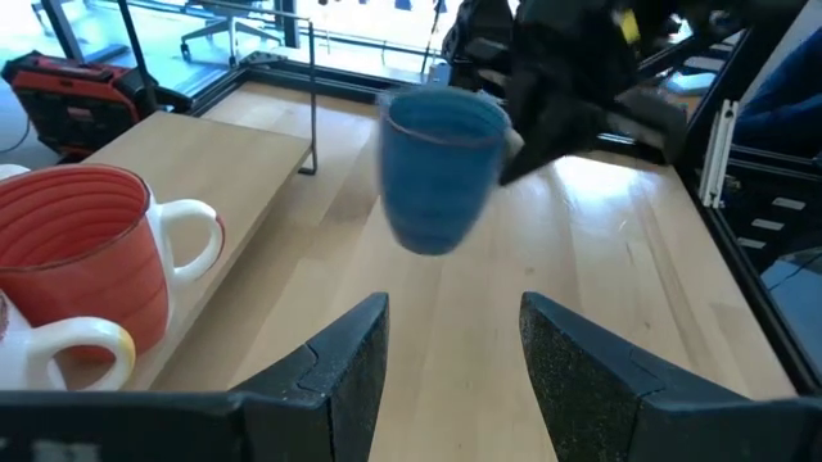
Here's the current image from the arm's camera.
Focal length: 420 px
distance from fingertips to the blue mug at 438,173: 17 centimetres
